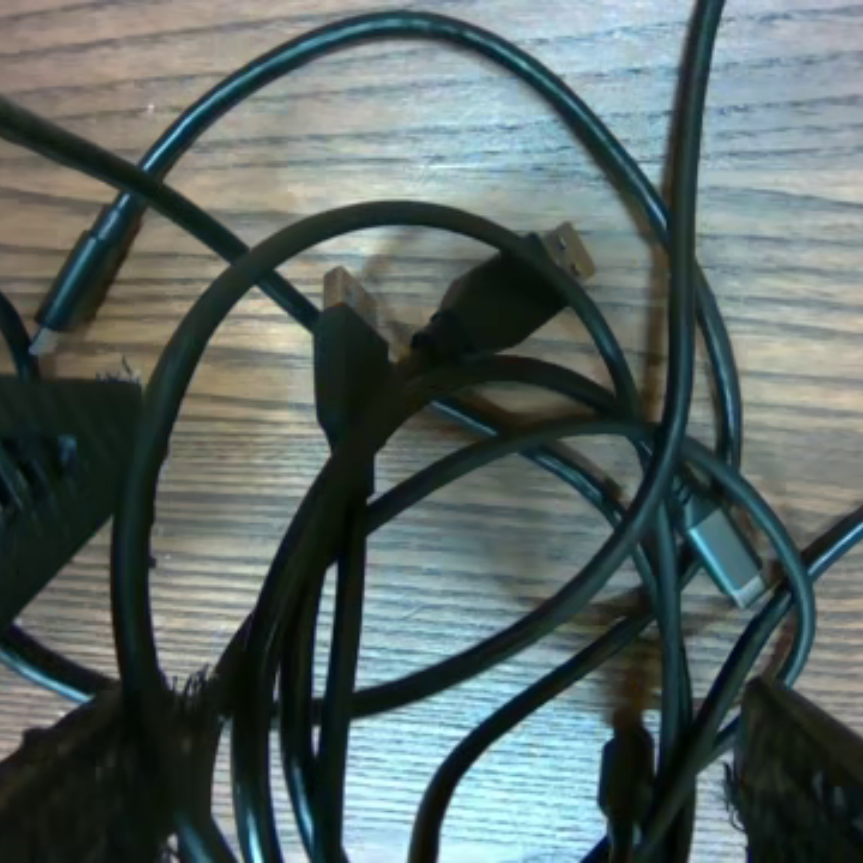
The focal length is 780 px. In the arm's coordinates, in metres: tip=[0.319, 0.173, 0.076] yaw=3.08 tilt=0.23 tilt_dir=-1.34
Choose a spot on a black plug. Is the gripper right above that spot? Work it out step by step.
Black plug: at (82, 284)
Spot straight below the gripper: (500, 506)
Gap right in the picture: about -0.094 m
Gap up in the picture: about 0.049 m
Picture right, in the arm's axes = (cos(yaw), sin(yaw)) = (cos(3.08), sin(3.08)) = (-0.998, 0.062)
Picture up, in the arm's axes = (-sin(yaw), cos(yaw)) = (-0.062, -0.998)
Move = gap right * picture right + gap up * picture up = -0.094 * (-0.998, 0.062) + 0.049 * (-0.062, -0.998) = (0.091, -0.055) m
New position = tip + move = (0.319, 0.173) + (0.091, -0.055) = (0.410, 0.118) m
Length of the move = sqrt(0.091^2 + (-0.055)^2) = 0.106 m
Lined up (within 0.02 m)? 0.106 >= 0.02, so no
